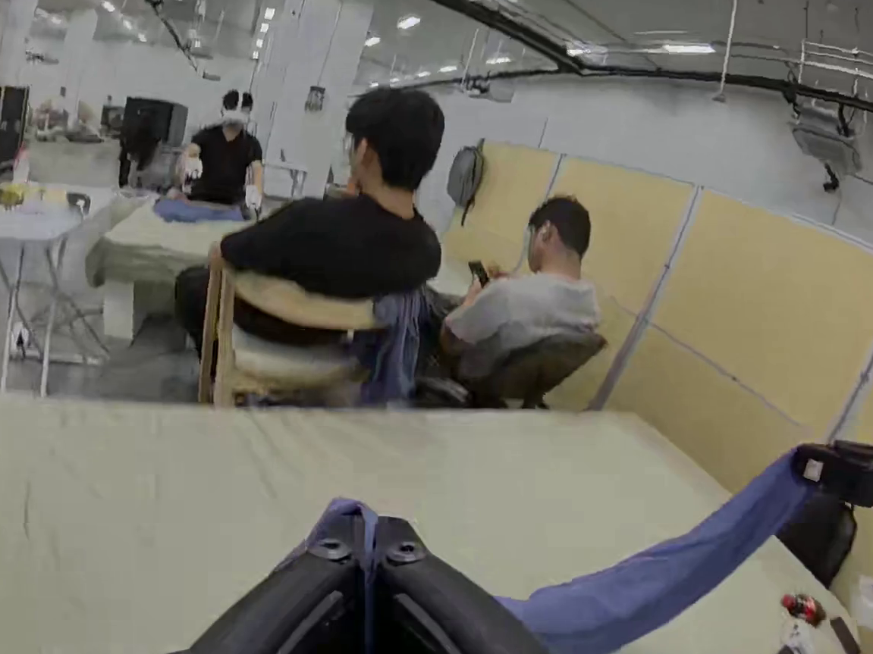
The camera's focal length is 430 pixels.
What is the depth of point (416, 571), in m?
0.079
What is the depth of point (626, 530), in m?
0.766
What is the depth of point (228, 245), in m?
0.891
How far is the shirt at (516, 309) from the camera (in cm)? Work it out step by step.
Actual size ≈ 21.0 cm
Edge pixels: (503, 278), (531, 344)
Size in the image = √((531 - 503)² + (344 - 278)²) = 72 px
Depth = focal length · actual size / size in the image = 430 · 21.0 / 72 = 125.4 cm
